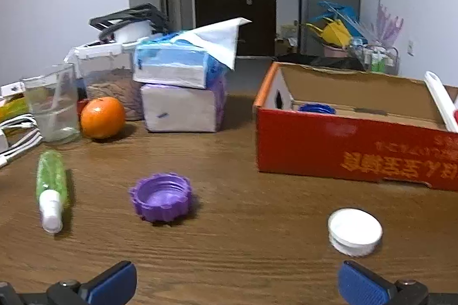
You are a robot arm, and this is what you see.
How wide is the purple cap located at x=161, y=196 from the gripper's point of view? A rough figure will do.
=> Maybe 5 cm.
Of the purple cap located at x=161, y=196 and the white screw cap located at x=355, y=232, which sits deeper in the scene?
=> The purple cap is further.
